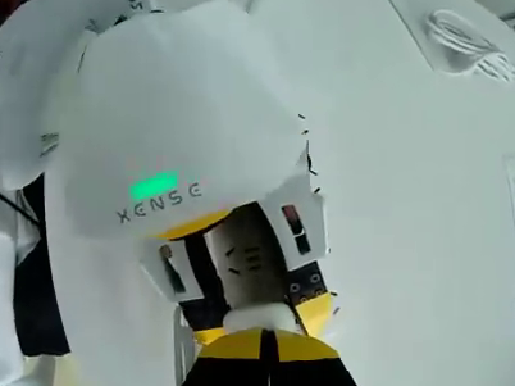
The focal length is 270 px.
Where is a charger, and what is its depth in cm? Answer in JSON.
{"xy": [260, 316], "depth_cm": 12.9}
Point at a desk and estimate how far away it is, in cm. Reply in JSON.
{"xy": [436, 191], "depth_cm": 25.5}
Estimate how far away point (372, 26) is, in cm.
26.4
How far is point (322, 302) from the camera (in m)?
0.137
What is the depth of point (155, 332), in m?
0.185
